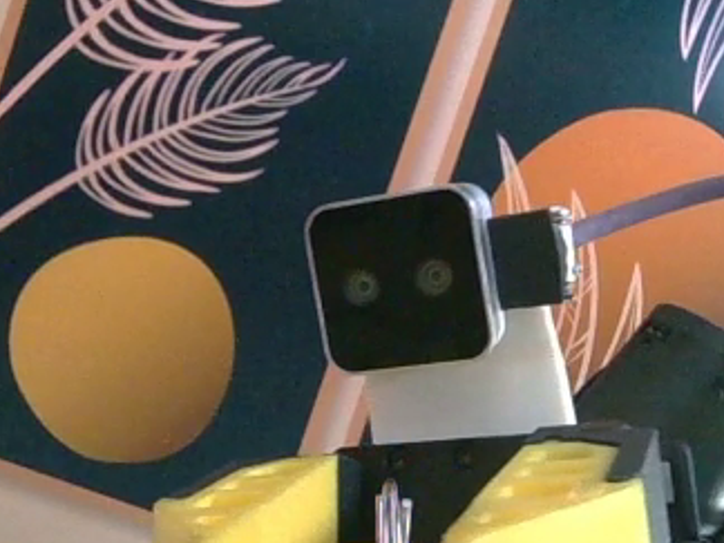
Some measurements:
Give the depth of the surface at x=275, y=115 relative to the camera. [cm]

67.5 centimetres

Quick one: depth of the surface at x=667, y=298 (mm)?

673 millimetres

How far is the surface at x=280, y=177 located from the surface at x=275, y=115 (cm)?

4.7 centimetres

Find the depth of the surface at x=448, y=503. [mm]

195 millimetres

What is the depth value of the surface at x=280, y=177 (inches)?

26.7 inches

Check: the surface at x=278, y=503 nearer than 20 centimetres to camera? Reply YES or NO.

YES

